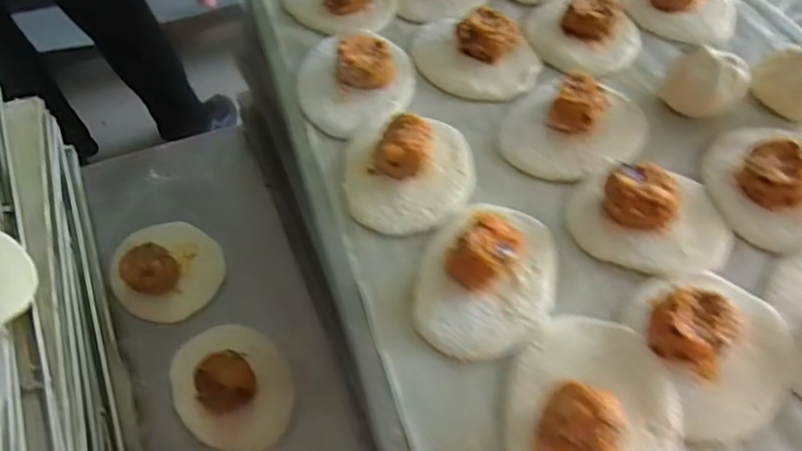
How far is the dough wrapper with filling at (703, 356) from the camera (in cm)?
32.8
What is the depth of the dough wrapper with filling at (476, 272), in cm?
35.4
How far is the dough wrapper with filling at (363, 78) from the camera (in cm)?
44.7
